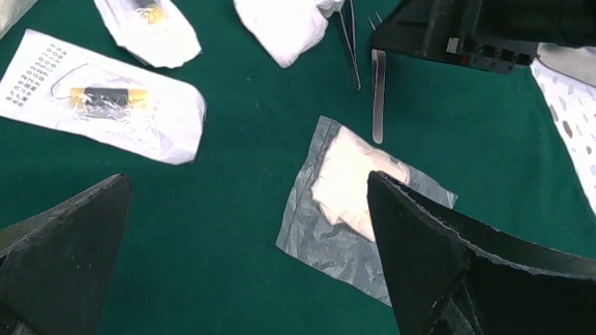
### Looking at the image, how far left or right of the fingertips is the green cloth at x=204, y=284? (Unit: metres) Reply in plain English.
For the fingers to line up with the green cloth at x=204, y=284, the hand should shift 0.029 metres to the left.

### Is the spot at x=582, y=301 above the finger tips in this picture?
No.

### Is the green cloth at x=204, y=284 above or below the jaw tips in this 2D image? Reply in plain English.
The green cloth at x=204, y=284 appears below the jaw tips in the 2D image.

